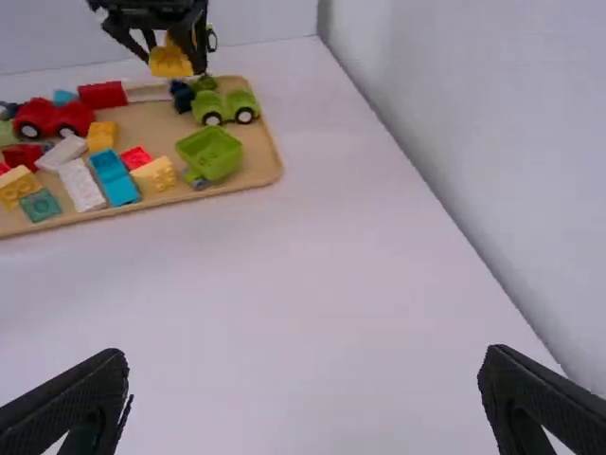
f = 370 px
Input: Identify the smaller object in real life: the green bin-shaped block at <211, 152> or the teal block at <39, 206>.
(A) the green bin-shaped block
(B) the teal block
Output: B
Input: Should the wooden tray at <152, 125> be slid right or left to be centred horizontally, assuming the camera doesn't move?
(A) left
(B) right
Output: B
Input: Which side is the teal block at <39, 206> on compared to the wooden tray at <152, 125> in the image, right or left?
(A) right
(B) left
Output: B
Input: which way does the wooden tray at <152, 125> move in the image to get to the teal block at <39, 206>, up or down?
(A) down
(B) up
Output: A
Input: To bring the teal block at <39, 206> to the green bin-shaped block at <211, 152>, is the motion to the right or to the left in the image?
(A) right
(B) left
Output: A
